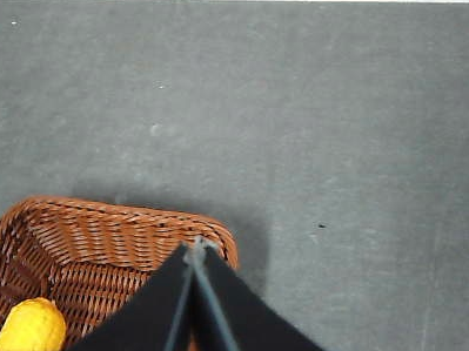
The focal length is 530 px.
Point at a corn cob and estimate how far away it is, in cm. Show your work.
Position in the image: (29, 330)
Opposite edges: (2, 326), (66, 326)
Size in pixels = 66 - 2 = 64 px
Physical size ≈ 4.5 cm
Distance from the camera = focal length · physical size / size in pixels = 530 · 4.5 / 64 = 37.3 cm
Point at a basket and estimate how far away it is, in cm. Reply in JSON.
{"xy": [85, 250], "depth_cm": 44.5}
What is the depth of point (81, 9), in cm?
64.4
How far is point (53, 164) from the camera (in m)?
0.523
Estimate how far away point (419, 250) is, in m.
0.442
